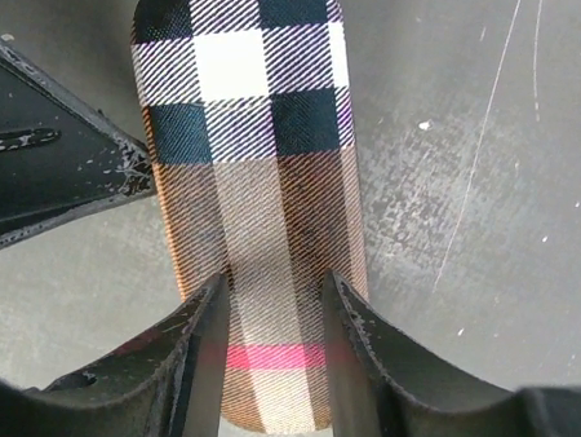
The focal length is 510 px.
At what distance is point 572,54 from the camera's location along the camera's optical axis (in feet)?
0.545

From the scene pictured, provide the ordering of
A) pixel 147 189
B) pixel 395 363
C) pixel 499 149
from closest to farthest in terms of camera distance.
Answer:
pixel 395 363 < pixel 147 189 < pixel 499 149

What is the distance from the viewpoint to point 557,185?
0.181 meters

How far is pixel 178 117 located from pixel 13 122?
0.041 m

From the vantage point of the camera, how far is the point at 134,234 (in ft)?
0.621

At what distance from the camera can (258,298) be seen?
0.511ft

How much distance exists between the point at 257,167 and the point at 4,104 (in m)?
0.064

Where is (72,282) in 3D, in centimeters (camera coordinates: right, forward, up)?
(-8.5, 19.7, -2.5)

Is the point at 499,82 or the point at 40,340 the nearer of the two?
the point at 499,82

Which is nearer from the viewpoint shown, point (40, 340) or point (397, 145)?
point (397, 145)

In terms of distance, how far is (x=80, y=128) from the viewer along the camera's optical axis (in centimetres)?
13.4

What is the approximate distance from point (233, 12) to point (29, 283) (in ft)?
0.444

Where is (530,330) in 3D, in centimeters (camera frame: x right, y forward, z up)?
(9.5, 20.1, -4.5)

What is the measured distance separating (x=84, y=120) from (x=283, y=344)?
0.293 feet

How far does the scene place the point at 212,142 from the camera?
0.460 ft

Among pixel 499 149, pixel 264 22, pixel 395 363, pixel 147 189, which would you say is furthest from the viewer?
pixel 499 149

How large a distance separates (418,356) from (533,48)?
12.5 cm

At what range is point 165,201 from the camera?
151mm

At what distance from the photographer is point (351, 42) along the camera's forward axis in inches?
6.52

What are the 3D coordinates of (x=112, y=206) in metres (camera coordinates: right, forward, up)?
(-0.051, 0.146, 0.004)

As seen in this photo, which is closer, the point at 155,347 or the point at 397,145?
the point at 155,347

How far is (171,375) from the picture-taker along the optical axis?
3.14 inches

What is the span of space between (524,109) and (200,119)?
11.1 centimetres
